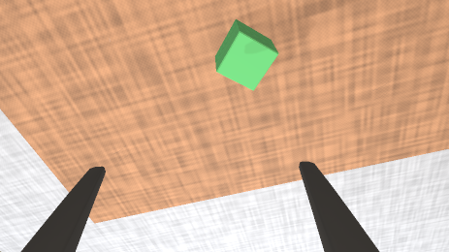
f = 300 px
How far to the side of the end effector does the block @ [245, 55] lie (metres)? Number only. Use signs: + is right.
0.027
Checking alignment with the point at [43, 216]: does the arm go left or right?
left
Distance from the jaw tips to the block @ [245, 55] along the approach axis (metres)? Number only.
0.084
